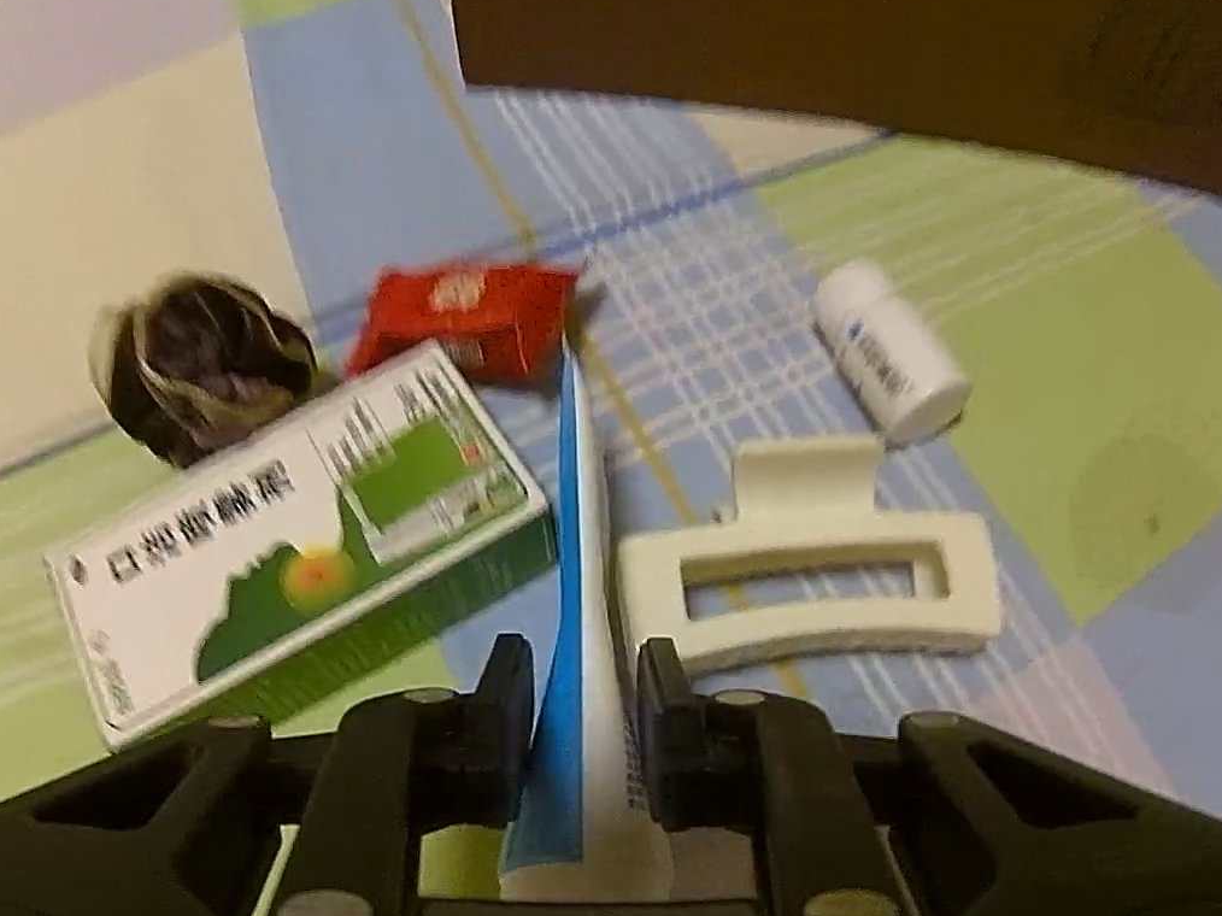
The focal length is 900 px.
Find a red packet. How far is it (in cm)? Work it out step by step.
Pixel: (495, 318)
Edges: (366, 319), (563, 323)
Size in pixels = sqrt((563 - 366)^2 + (323 - 319)^2) = 197 px
Actual size: about 5.5 cm
Distance = focal length * actual size / size in pixels = 900 * 5.5 / 197 = 25.1 cm
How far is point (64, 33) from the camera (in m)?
0.35
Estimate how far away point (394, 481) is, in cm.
20.0
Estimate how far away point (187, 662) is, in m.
0.18
